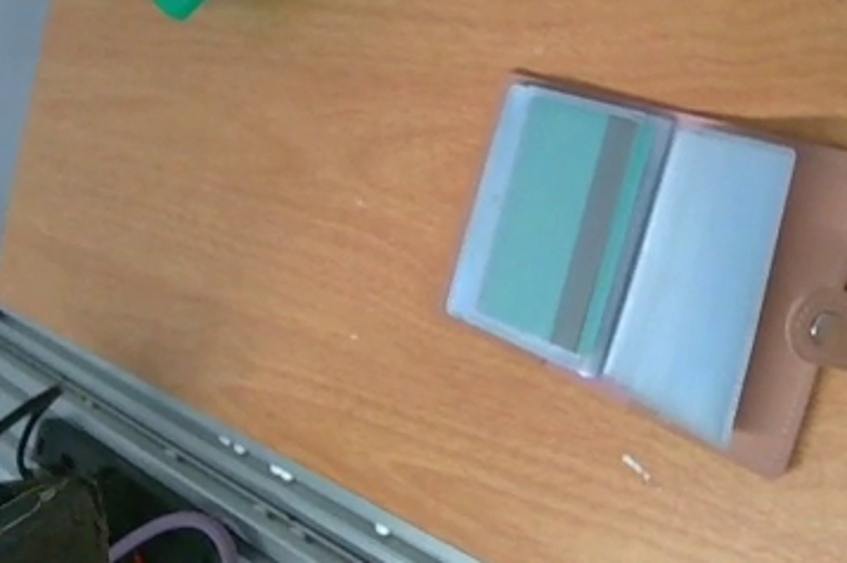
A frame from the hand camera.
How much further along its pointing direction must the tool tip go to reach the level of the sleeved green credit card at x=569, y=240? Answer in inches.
Still 9.0 inches.
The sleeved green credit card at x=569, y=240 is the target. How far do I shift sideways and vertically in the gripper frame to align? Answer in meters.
Shift 0.013 meters to the right and 0.086 meters down.
